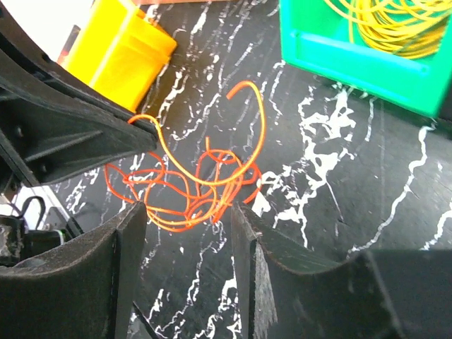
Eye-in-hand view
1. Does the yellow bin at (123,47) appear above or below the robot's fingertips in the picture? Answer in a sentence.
The yellow bin at (123,47) appears above the robot's fingertips in the picture.
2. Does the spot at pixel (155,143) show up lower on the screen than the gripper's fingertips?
No.
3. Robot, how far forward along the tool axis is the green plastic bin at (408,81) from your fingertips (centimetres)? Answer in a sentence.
Projected onto the approach axis, the distance from the fingertips to the green plastic bin at (408,81) comes to 7.1 cm.
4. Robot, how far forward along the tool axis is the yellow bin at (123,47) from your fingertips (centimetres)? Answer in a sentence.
Projected onto the approach axis, the distance from the fingertips to the yellow bin at (123,47) comes to 27.0 cm.
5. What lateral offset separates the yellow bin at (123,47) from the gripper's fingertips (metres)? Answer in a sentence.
The sideways correction needed to align the end effector with the yellow bin at (123,47) is 0.083 m left.
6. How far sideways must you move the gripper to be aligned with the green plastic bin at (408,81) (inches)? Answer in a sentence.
The off-center distance of the green plastic bin at (408,81) from the gripper centerline is 5.1 in right.
